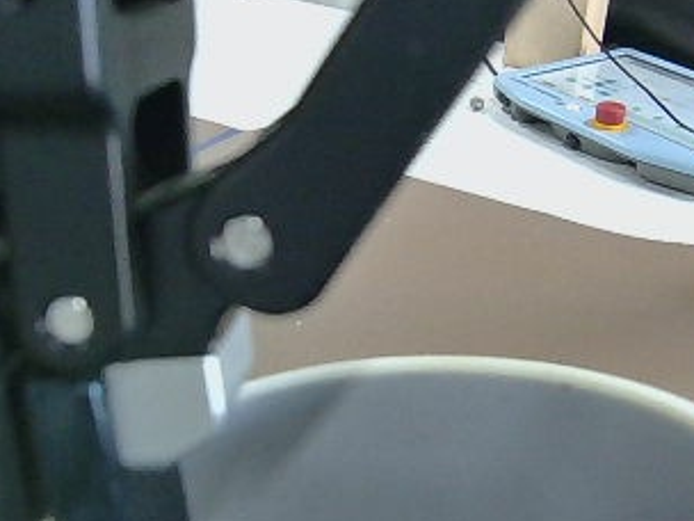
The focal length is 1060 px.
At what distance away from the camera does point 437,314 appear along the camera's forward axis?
55.1 cm

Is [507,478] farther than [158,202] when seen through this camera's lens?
Yes

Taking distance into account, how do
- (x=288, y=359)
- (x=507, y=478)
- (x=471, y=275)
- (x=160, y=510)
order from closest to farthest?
(x=160, y=510)
(x=507, y=478)
(x=288, y=359)
(x=471, y=275)

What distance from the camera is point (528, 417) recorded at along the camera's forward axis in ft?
0.49

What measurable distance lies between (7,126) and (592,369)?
446mm

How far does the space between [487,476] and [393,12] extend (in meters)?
0.08

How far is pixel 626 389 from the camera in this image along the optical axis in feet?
0.46

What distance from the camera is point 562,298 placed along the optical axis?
0.57 metres

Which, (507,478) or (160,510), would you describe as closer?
(160,510)

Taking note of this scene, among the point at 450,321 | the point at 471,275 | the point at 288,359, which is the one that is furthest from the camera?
the point at 471,275

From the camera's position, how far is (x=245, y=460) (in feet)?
0.49

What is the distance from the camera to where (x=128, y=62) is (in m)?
0.10

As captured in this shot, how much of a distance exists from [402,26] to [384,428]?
78mm

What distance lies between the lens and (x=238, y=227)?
9.8 centimetres

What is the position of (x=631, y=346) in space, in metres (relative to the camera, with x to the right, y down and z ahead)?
(0.142, 0.043, 0.532)

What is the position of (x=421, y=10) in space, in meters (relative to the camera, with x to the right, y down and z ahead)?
(0.006, -0.021, 0.088)

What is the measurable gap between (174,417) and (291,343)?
16.08 inches

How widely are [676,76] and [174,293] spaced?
1134mm

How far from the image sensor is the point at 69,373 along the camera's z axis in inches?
4.26

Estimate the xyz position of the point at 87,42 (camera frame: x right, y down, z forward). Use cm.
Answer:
(-2.3, -1.9, 9.2)

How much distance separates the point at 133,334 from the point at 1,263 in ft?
0.05

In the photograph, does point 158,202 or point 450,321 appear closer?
point 158,202

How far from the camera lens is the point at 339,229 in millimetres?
96
